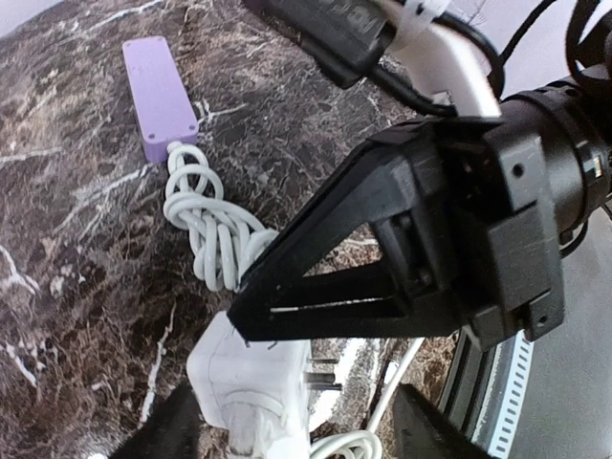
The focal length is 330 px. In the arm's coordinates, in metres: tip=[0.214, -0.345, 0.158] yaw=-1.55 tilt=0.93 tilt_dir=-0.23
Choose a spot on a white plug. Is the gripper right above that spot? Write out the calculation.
White plug: at (250, 386)
Going straight down, the gripper lands at: (266, 398)
Offset right in the picture ≈ -0.008 m
Offset up in the picture ≈ 0.006 m
Picture right, in the arm's axes = (cos(yaw), sin(yaw)) = (cos(-1.55), sin(-1.55)) = (0.021, -1.000)
Picture up, in the arm's axes = (-sin(yaw), cos(yaw)) = (1.000, 0.021)
Move = offset right × picture right + offset up × picture up = -0.008 × (0.021, -1.000) + 0.006 × (1.000, 0.021) = (0.006, 0.008) m
New position = tip + move = (0.214, -0.345) + (0.006, 0.008) = (0.220, -0.337) m
Length of the move = √(0.006² + 0.008²) = 0.010 m
Lined up (within 0.02 m)? 0.010 < 0.02, so yes
